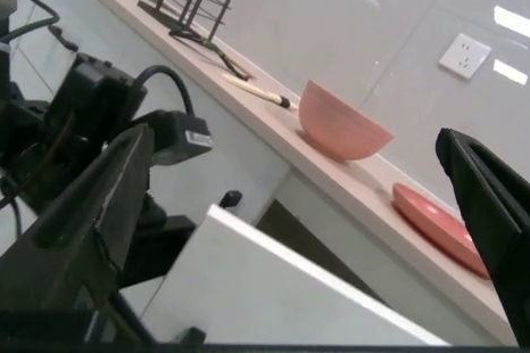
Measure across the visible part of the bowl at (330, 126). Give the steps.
Actual span: about 12.0 cm
Opposite edges: (299, 105), (373, 154)
Span in pixels = sqrt((373 - 299)^2 + (154 - 105)^2) = 89 px
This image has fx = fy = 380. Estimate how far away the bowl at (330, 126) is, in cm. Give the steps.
Depth = focal length * actual span / span in pixels = 380 * 12.0 / 89 = 51.2 cm
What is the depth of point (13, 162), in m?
0.28
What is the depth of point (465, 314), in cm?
32.1
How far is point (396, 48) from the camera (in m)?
0.96
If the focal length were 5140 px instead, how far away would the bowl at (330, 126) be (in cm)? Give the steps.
Depth = focal length * actual span / span in pixels = 5140 * 12.0 / 89 = 693.0 cm
